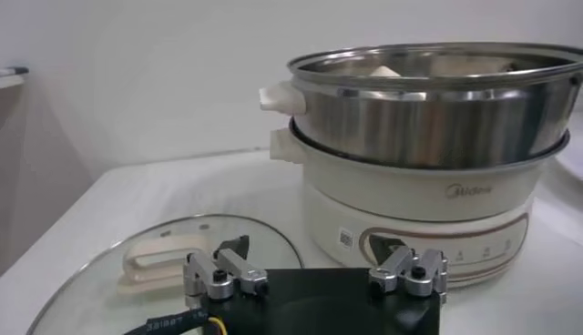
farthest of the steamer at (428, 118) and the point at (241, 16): The point at (241, 16)
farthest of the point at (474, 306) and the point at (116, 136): The point at (116, 136)
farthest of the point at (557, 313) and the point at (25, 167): The point at (25, 167)
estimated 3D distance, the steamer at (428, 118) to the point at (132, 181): 56.7 cm
